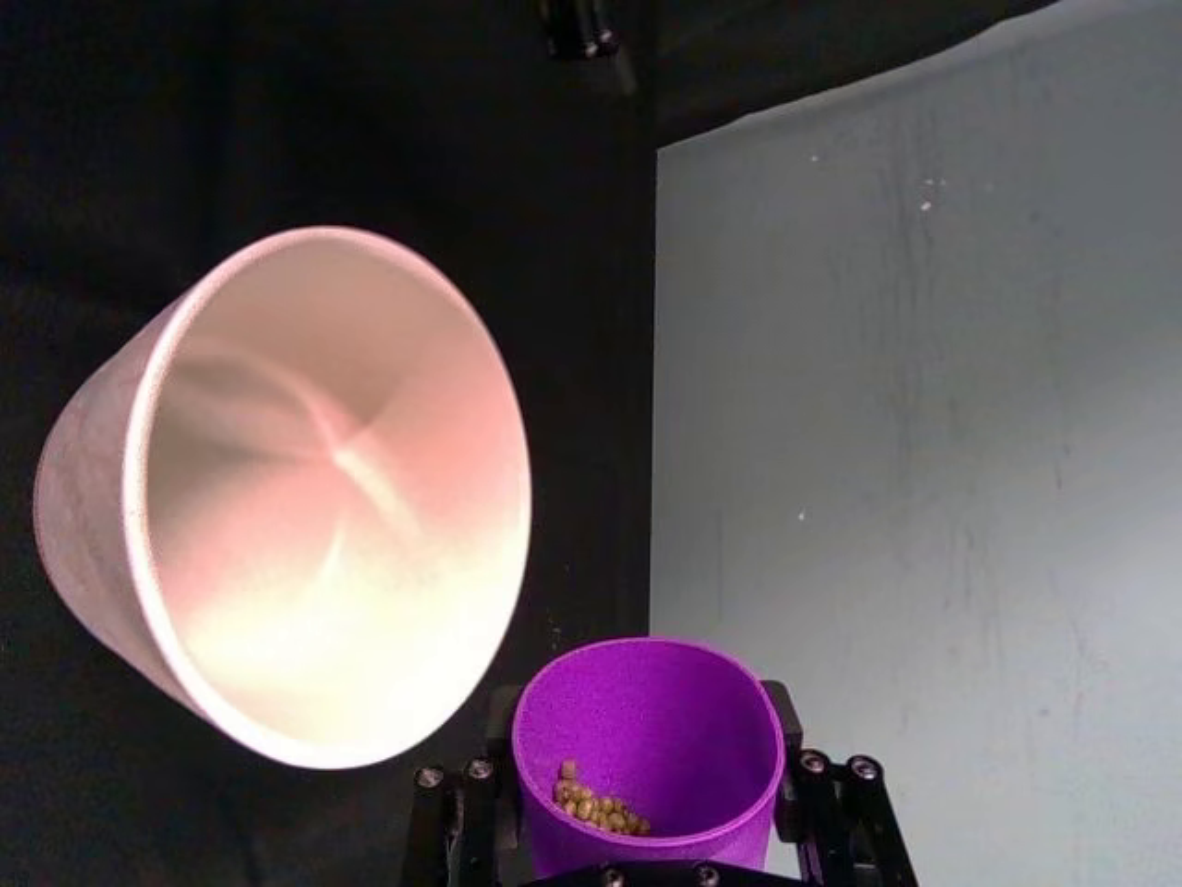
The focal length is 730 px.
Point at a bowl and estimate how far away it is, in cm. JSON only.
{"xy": [298, 501], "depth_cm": 24.9}
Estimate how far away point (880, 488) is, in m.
0.72
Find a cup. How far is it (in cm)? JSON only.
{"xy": [647, 730], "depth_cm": 16.4}
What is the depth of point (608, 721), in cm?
16.3
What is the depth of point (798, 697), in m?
0.72
